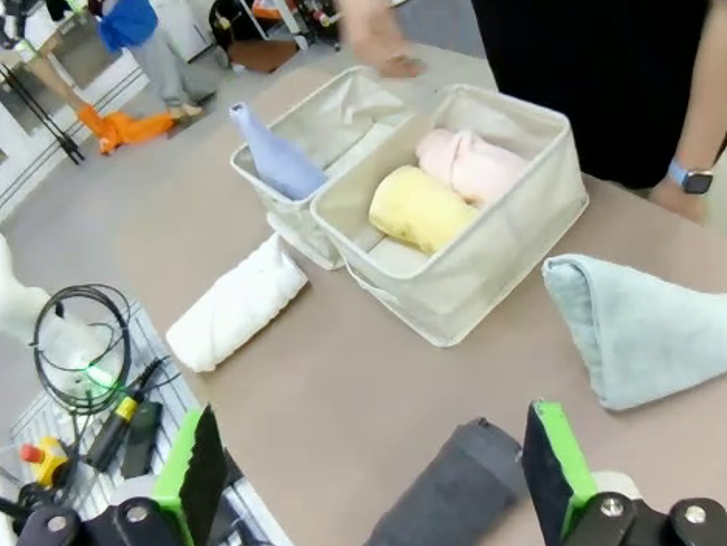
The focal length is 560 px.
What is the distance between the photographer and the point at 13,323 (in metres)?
0.865

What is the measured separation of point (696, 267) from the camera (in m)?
0.574

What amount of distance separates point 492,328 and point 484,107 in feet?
0.970

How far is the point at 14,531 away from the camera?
893 millimetres

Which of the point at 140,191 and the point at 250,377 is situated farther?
the point at 140,191

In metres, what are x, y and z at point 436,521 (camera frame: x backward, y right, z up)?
(-0.470, 0.064, -0.224)

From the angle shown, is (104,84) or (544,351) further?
(104,84)

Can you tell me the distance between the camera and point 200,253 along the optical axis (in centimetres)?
96.9

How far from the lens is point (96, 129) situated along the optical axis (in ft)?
12.054

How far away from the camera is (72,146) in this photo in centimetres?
390.1

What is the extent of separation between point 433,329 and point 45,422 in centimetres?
93.1

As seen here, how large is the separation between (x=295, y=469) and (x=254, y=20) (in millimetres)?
3532

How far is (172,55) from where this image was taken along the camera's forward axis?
10.261 feet

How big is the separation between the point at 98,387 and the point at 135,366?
0.089 meters

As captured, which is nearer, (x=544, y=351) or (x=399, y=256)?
(x=544, y=351)

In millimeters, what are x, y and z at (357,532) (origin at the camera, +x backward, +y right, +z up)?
(-563, -8, -280)

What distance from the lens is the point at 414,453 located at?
0.594 m
